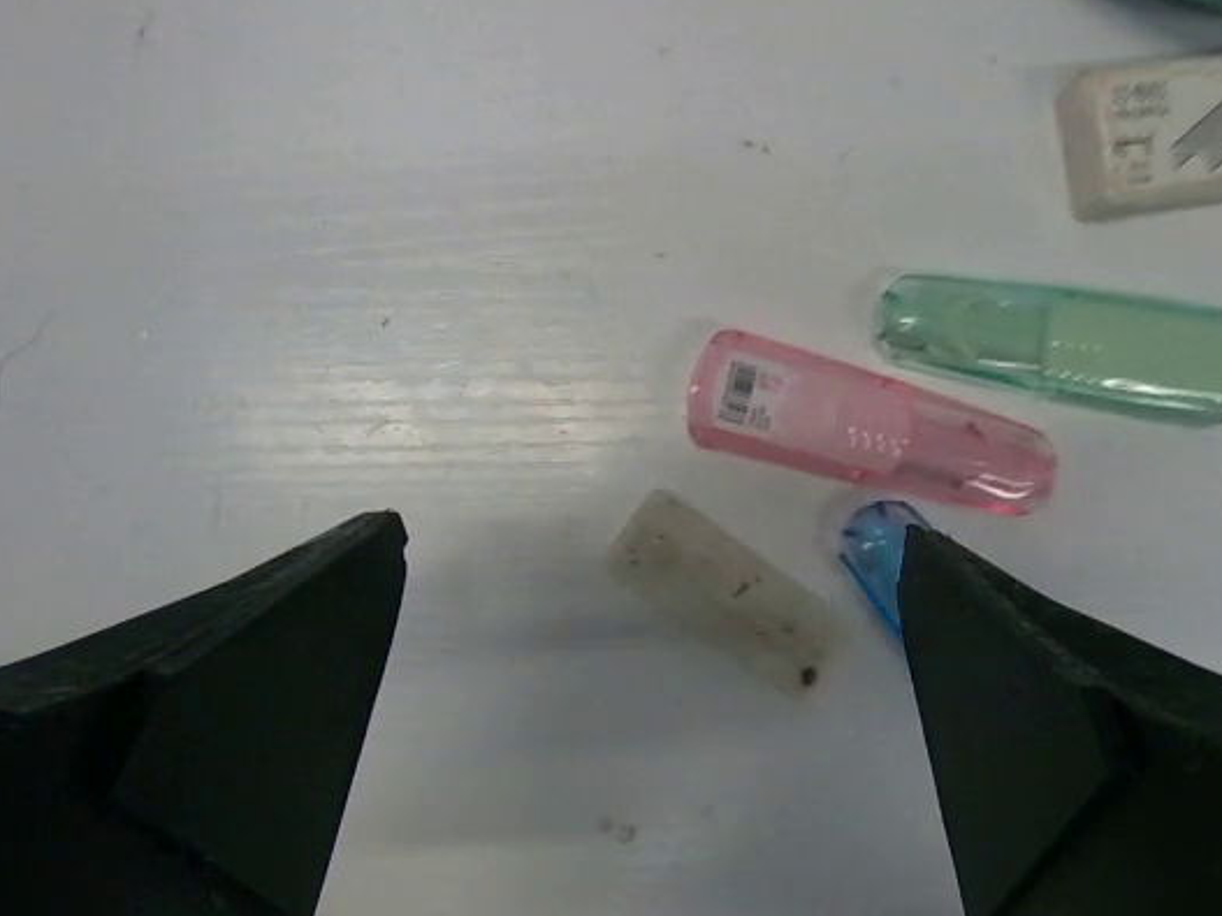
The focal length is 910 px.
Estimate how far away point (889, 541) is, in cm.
20.2
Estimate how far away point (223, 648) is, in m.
0.093
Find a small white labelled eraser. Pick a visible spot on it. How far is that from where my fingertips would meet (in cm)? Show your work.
Where the fingertips would meet: pixel (644, 544), depth: about 14.9 cm
Small white labelled eraser: pixel (1162, 133), depth: about 20.2 cm
Forward = object depth - fingertip depth = 20.2 - 14.9 = 5.3 cm
Right of the fingertips: about 11.4 cm
Down from the fingertips: about -8.6 cm
Distance = sqrt(forward^2 + right^2 + down^2) = sqrt(5.3^2 + 11.4^2 + (-8.6)^2) = 15.2 cm
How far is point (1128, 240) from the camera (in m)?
0.216
